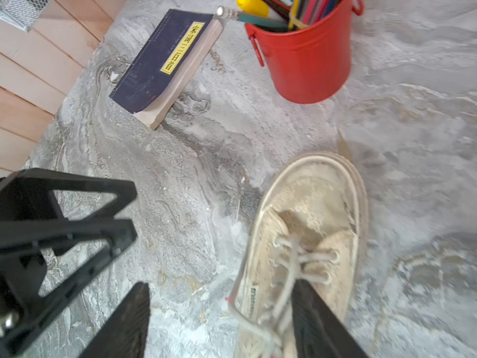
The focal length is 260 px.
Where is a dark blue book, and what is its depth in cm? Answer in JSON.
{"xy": [168, 47], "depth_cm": 43.4}
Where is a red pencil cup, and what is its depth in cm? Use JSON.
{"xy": [309, 55], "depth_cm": 24.2}
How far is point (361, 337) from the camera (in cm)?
22.2
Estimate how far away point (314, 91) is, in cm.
29.2
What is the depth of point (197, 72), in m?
0.410
